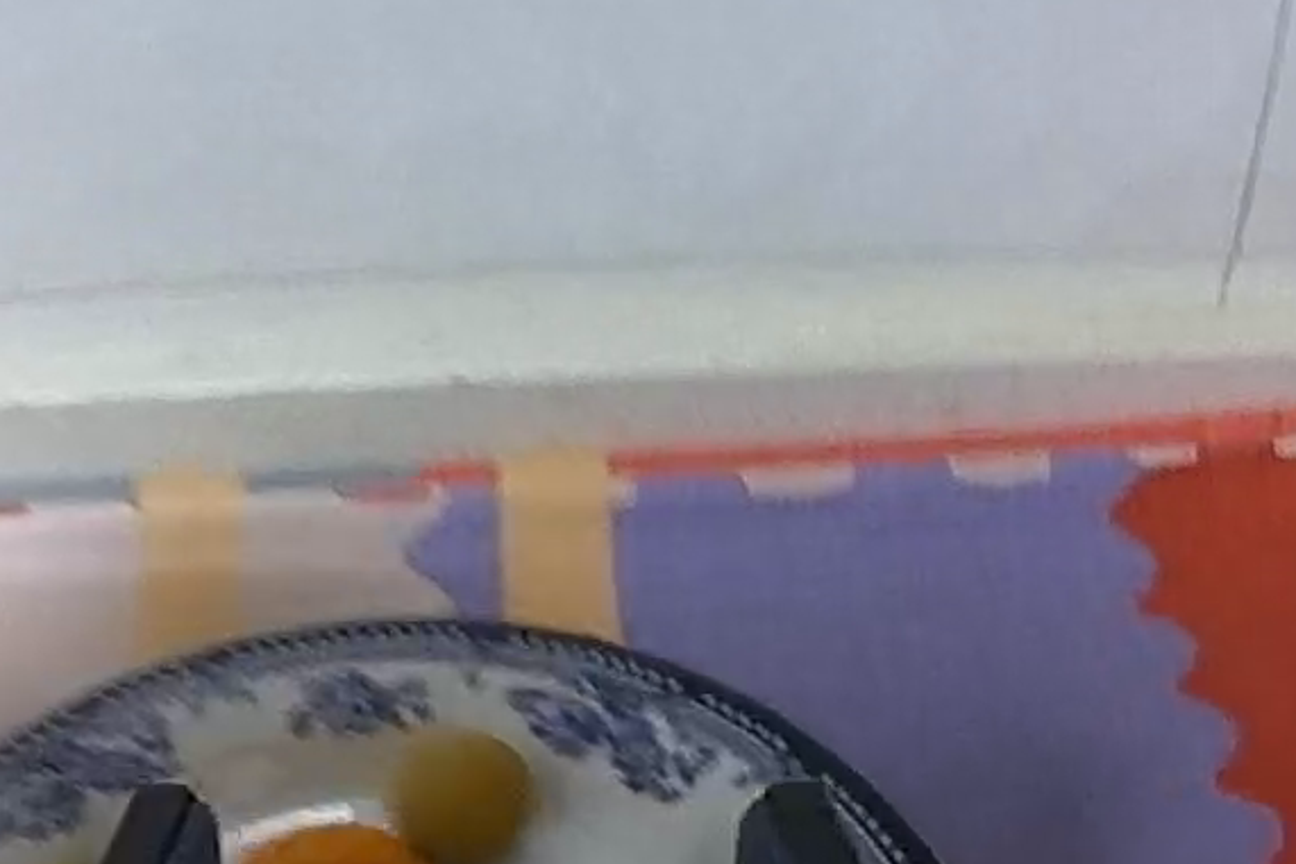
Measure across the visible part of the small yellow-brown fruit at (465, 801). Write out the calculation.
Real size ≈ 2.7 cm
Edge pixels: (396, 759), (520, 834)
Apparent size = √((520 − 396)² + (834 − 759)²) = 145 px
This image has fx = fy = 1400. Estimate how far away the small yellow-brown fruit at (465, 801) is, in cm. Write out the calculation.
Depth = focal length × real size / apparent size = 1400 × 2.7 / 145 = 26.1 cm
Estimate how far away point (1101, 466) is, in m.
0.319
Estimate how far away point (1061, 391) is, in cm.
31.9
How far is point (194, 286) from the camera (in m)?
0.321
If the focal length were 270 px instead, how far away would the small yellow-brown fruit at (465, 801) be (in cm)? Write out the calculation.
Depth = focal length × real size / apparent size = 270 × 2.7 / 145 = 5.0 cm
